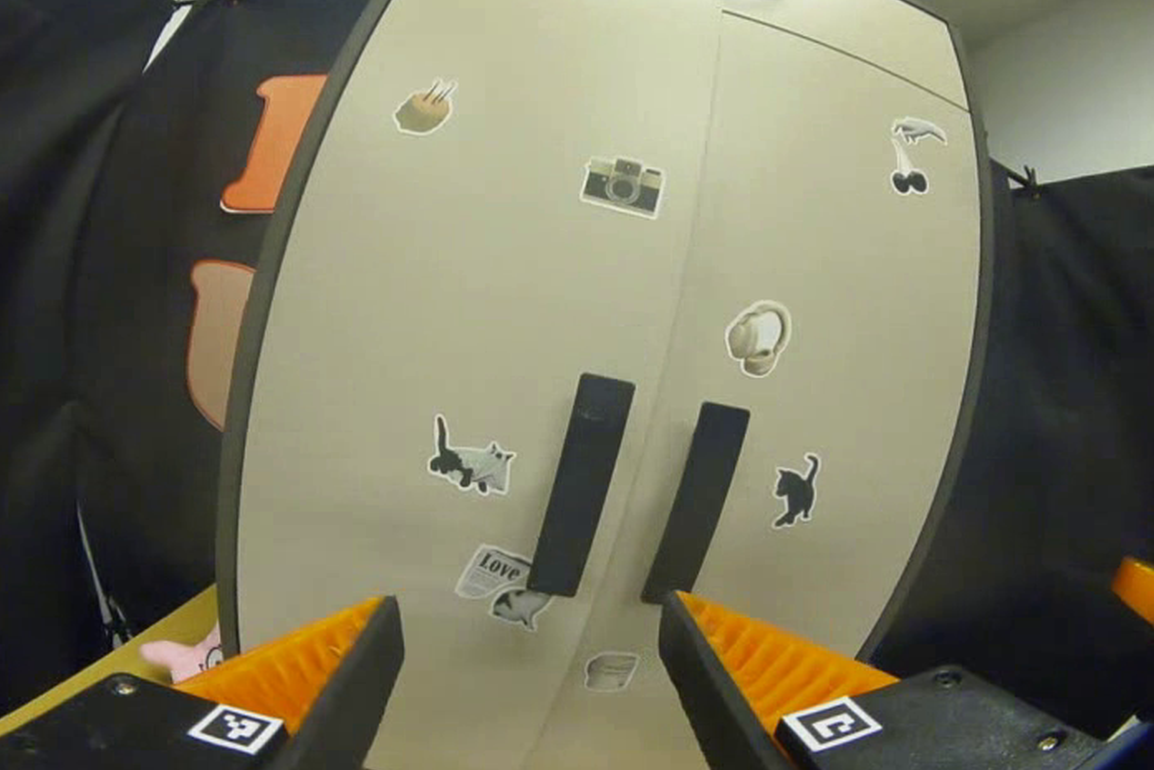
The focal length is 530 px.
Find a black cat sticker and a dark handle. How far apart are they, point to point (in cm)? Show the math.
Black cat sticker: at (467, 466), depth ≈ 34.7 cm
Dark handle: at (600, 394), depth ≈ 33.2 cm
Difference across the image ≈ 10.4 cm
Depth difference = 34.7 − 33.2 = 1.5 cm
Straight-line distance = √(difference across the image² + depth difference²) = √(10.4² + 1.5²) = 10.5 cm
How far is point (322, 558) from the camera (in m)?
0.34
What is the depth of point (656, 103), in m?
0.35
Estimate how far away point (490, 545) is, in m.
0.35
